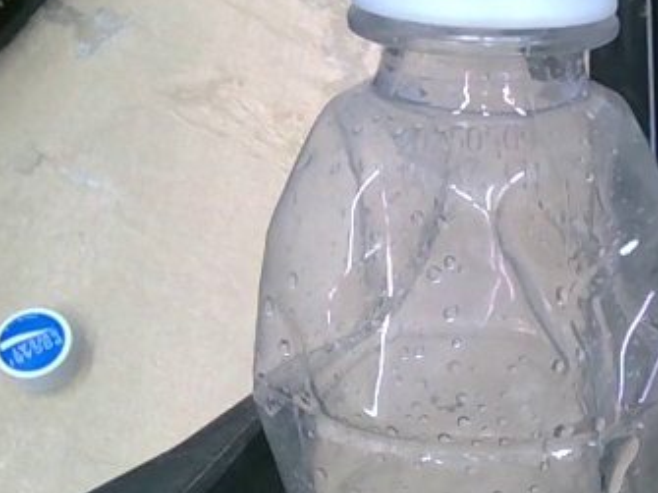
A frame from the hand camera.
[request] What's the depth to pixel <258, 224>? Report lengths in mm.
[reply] ~400 mm
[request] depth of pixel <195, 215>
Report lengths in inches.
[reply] ~15.9 in
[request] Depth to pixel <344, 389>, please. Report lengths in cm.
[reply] ~9.9 cm
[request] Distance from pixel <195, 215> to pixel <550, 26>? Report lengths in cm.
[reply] ~32.7 cm
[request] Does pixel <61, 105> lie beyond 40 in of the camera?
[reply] no
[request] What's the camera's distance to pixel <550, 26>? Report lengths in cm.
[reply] ~8.7 cm
